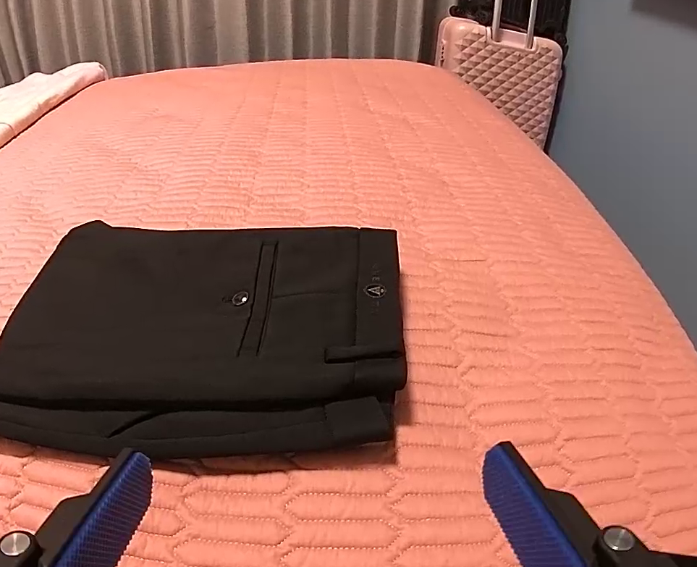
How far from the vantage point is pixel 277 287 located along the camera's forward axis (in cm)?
34.5

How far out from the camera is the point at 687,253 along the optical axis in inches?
33.40

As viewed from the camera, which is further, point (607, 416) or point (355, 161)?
point (355, 161)

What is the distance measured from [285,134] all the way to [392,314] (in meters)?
0.482

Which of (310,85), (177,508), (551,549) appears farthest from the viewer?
(310,85)

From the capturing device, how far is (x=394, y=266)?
13.98 inches

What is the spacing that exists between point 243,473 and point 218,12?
1.659m

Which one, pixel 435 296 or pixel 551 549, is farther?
pixel 435 296

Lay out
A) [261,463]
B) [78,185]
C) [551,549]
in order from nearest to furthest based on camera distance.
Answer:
[551,549]
[261,463]
[78,185]

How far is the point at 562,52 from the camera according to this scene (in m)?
1.247

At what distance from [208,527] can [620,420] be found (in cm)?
31.0

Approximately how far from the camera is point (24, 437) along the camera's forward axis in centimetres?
23.2

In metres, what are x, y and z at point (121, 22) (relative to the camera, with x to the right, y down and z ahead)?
(-0.867, -1.068, 1.382)

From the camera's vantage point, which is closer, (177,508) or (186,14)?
(177,508)

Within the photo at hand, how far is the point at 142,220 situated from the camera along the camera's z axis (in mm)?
475

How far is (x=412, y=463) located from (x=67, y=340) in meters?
0.266

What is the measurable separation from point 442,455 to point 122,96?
108.1 cm

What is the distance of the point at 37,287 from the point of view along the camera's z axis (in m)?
0.334

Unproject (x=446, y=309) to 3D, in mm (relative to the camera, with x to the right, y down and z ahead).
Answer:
(86, 22, 381)

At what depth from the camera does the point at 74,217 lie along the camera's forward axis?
48.4 centimetres

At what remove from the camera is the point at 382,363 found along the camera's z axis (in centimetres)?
27.9

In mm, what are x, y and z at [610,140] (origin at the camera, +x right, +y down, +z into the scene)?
(792, -442, 1128)

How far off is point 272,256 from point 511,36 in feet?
4.370
